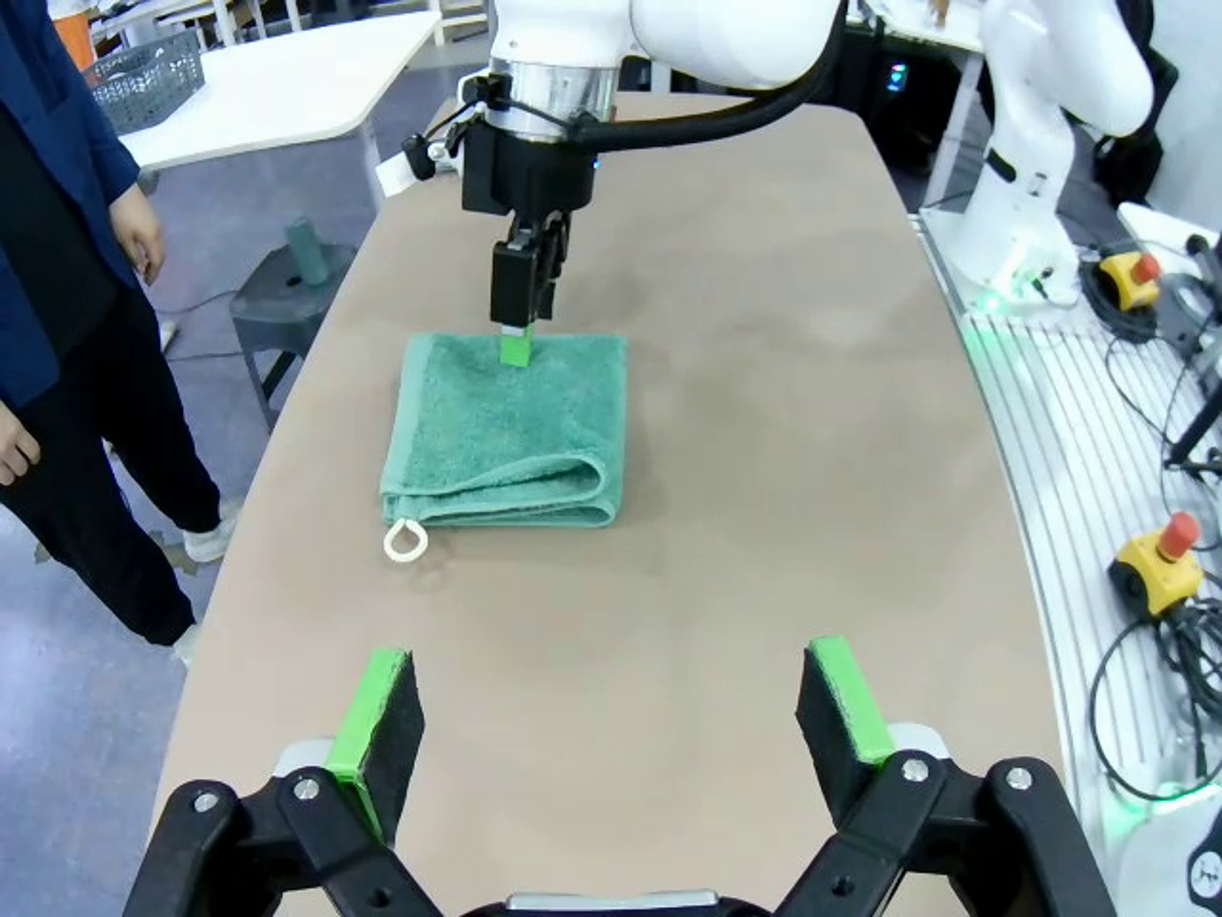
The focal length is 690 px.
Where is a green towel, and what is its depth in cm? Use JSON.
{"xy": [499, 444], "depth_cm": 51.0}
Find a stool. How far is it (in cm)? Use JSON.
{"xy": [277, 314], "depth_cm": 131.4}
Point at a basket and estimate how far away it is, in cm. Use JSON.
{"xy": [138, 85], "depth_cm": 92.8}
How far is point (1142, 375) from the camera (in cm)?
76.3
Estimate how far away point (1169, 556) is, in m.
0.522
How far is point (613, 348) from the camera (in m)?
0.545
